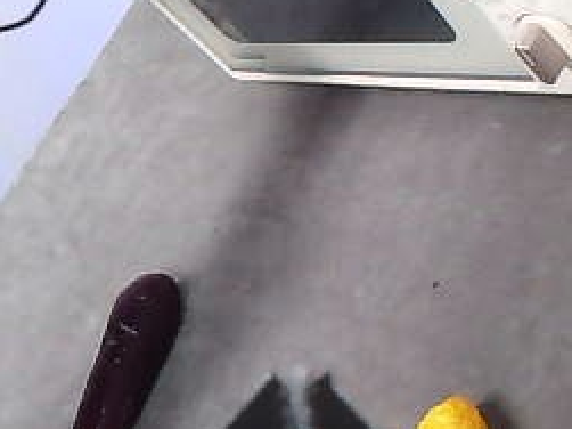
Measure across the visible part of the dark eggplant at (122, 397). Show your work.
True size ≈ 4.2 cm
Opposite edges: (85, 384), (145, 405)
Apparent size = √((145 − 85)² + (405 − 384)²) = 64 px
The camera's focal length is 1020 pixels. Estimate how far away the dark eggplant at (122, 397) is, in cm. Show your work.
Distance = focal length × true size / apparent size = 1020 × 4.2 / 64 = 66.9 cm
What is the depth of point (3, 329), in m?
0.860
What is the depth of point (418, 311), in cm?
59.5
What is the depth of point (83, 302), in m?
0.810
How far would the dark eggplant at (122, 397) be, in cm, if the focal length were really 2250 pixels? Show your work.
Distance = focal length × true size / apparent size = 2250 × 4.2 / 64 = 147.7 cm
